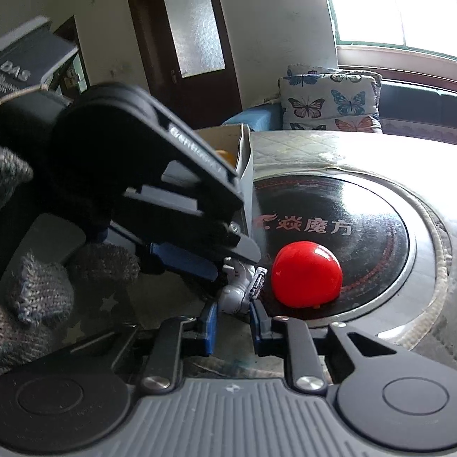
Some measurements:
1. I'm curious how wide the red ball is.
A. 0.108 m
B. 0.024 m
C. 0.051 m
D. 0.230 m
C.
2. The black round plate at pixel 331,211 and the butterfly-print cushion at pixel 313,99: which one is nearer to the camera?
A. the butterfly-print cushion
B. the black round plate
B.
